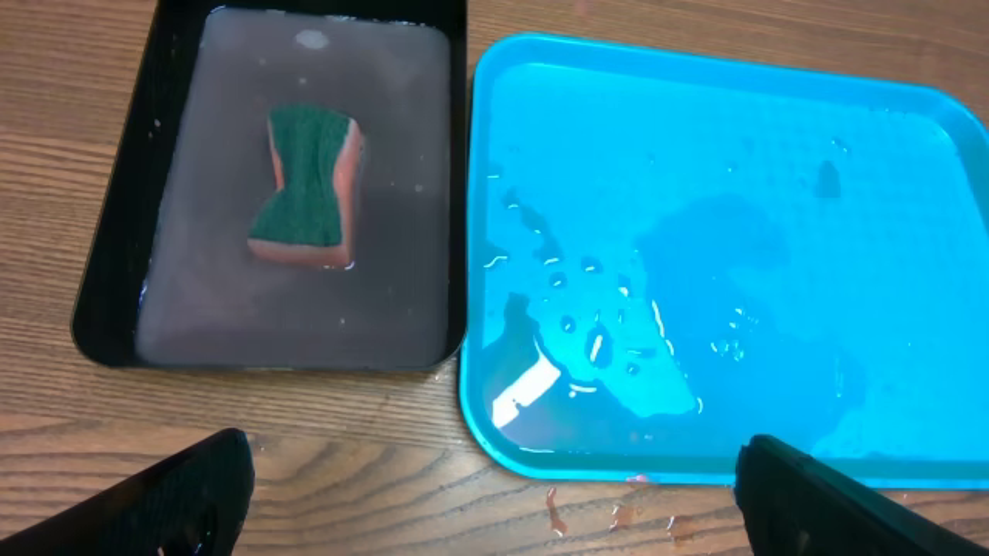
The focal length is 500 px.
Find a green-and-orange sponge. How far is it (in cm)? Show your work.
Location: (309, 184)
Edges: (298, 263), (319, 107)
Apparent span = √((319 - 298)² + (263 - 107)²) = 157 px
Physical span ≈ 9.4 cm
Distance = focal length · physical span / apparent span = 500 · 9.4 / 157 = 29.9 cm
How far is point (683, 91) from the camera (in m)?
0.383
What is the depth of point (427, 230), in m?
0.311
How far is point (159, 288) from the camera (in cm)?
27.4
